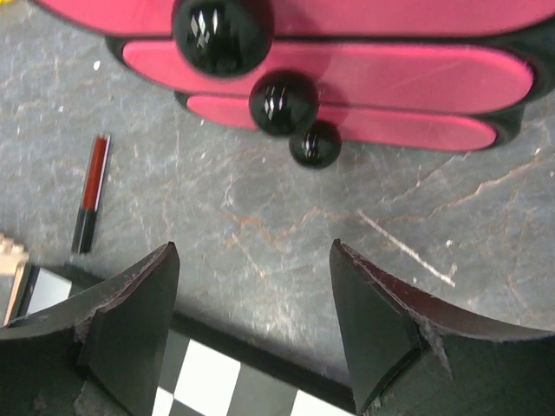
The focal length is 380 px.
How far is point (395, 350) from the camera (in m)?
0.081
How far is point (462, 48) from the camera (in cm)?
11.6
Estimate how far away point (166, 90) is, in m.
0.311
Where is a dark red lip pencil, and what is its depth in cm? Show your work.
Position in the image: (97, 166)
Opposite edges: (80, 253), (103, 134)
Apparent size = sqrt((103 - 80)**2 + (253 - 134)**2) = 121 px
Real size ~ 10.3 cm
Distance = focal length * real size / apparent size = 380 * 10.3 / 121 = 32.3 cm
